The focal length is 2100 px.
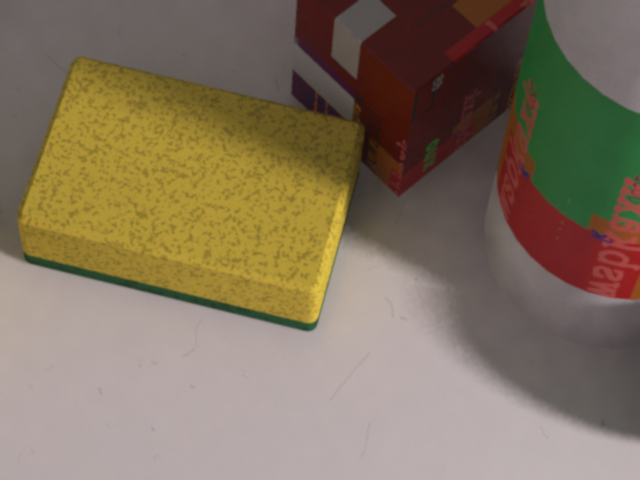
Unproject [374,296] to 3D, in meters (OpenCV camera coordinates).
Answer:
(0.019, 0.020, 0.749)

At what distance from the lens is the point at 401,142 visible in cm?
73.5

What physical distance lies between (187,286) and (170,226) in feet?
0.080

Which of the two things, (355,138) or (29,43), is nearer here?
(355,138)

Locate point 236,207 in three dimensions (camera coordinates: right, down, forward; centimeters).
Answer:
(-2.9, -1.1, 72.5)

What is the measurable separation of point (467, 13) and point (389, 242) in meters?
0.092

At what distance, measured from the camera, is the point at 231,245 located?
718 mm

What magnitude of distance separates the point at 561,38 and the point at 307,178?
0.145 metres

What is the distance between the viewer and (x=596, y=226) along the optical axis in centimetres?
67.0

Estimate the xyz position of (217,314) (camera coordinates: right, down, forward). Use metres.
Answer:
(-0.036, 0.026, 0.743)

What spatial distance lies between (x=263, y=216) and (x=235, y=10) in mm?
112

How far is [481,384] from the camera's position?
0.735 meters

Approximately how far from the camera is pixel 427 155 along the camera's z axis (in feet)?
2.484

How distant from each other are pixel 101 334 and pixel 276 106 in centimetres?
10.1

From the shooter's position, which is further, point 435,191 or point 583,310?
point 435,191

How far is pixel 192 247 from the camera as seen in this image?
71.7 centimetres

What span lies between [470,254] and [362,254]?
3.9cm

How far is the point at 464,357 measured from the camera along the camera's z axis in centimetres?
73.9

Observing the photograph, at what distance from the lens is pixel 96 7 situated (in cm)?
80.0

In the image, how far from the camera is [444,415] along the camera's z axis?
0.729 m
